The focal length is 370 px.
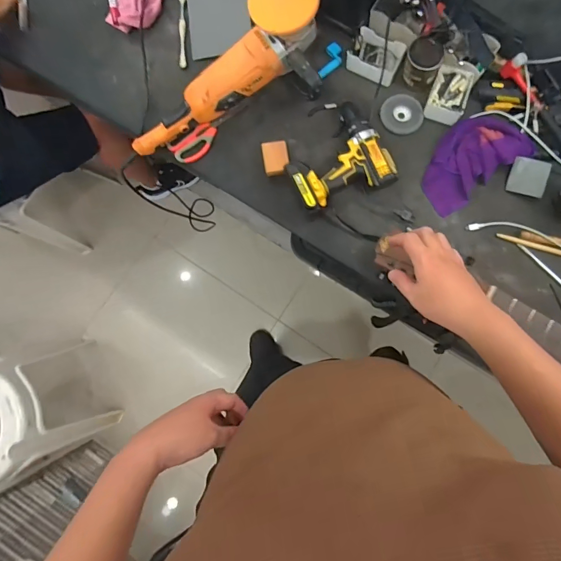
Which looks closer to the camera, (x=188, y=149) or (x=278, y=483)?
(x=278, y=483)

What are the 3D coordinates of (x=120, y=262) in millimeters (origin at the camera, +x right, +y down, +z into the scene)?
(-624, -85, 1570)

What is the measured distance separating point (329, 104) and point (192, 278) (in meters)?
0.99

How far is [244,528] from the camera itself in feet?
0.84

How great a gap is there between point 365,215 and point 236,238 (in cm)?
89.2

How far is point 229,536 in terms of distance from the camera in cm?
25.3

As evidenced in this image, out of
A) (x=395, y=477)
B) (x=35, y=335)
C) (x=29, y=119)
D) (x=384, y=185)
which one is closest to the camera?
(x=395, y=477)

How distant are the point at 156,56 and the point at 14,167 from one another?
537mm

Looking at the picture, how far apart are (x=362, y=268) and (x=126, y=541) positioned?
1.735ft

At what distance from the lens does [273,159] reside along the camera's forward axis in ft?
2.47

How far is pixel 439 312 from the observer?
468 millimetres

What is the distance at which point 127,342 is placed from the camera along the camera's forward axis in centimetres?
157.6

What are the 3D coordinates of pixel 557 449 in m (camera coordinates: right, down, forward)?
(0.298, 0.178, 0.395)

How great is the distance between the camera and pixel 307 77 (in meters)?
0.66

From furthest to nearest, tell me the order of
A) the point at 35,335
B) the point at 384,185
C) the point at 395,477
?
1. the point at 35,335
2. the point at 384,185
3. the point at 395,477

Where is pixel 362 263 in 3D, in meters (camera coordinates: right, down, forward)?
(0.168, -0.038, 0.738)

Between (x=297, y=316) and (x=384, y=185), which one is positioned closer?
(x=384, y=185)

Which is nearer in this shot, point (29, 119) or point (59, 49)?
point (59, 49)

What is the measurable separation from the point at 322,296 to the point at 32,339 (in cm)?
106.2

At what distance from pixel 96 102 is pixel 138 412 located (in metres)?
1.13

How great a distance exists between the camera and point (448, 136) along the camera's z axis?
28.85 inches

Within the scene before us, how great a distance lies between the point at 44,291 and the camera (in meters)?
1.51

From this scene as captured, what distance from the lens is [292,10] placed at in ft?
1.95
